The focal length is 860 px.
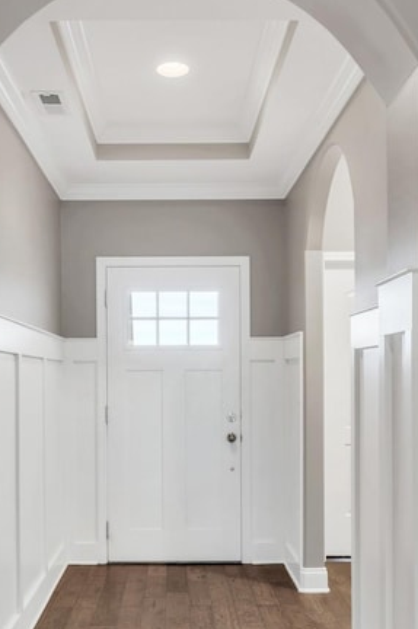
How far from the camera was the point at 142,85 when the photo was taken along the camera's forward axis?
160 inches

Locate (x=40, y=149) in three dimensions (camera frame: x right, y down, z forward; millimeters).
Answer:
(-854, -821, 4478)

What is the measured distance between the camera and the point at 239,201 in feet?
18.3

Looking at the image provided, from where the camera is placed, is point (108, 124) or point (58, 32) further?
point (108, 124)

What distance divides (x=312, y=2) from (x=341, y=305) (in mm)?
3607

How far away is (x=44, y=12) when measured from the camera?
9.73 feet

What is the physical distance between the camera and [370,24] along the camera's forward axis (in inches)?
83.3

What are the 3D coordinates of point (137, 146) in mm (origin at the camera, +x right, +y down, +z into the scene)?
(-400, -921, 4959)

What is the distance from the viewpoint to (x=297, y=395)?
15.8ft

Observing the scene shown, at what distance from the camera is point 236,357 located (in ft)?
17.9

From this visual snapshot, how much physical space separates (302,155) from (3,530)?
2.49m

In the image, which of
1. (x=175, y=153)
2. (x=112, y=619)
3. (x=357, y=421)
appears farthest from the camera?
(x=175, y=153)

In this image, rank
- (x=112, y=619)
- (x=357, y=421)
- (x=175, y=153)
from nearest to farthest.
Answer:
(x=357, y=421) → (x=112, y=619) → (x=175, y=153)

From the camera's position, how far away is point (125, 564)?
5270 millimetres

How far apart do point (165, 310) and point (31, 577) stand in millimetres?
2081

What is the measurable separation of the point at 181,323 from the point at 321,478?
1403mm

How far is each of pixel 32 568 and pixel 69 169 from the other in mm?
2288

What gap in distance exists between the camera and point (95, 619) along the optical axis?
401cm

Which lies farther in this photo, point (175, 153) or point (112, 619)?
point (175, 153)

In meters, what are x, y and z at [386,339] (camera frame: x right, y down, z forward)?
(0.44, 0.07, 2.15)

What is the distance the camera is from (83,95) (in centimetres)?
407

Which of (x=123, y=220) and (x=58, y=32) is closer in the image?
(x=58, y=32)

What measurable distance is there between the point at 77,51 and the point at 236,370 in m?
2.45
